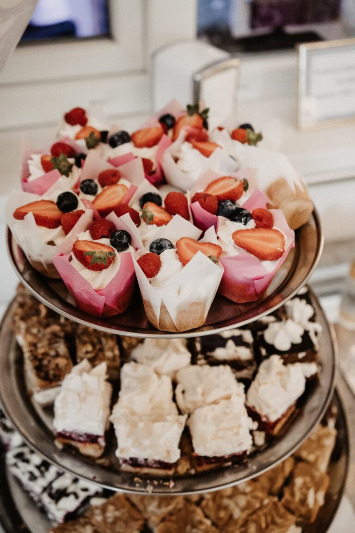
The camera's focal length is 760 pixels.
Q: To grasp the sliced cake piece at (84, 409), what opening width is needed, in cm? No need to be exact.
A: 5 cm
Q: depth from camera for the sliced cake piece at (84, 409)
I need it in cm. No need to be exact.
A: 75 cm
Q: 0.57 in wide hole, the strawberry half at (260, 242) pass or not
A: nope
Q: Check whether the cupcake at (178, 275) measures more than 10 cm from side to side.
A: nope
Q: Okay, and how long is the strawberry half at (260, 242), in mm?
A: 49 mm
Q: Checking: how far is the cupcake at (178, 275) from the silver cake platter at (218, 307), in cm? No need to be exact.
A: 8 cm
